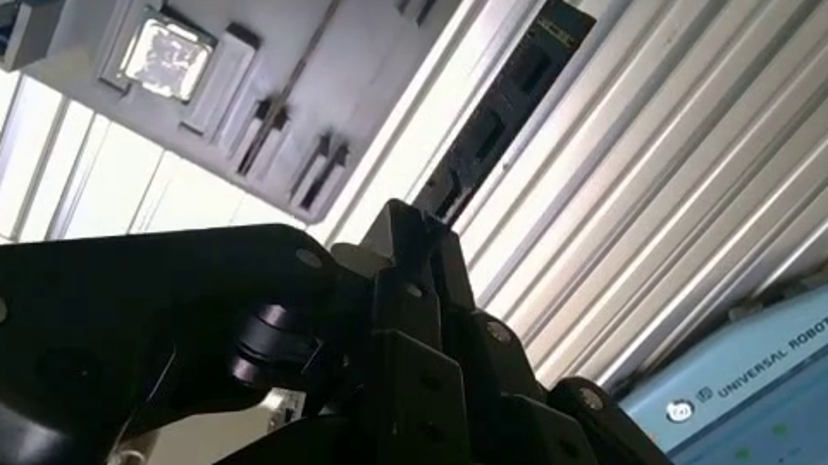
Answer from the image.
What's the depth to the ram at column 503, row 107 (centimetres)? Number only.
14.1

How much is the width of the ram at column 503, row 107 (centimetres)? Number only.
1.1

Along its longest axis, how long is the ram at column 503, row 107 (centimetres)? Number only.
5.1

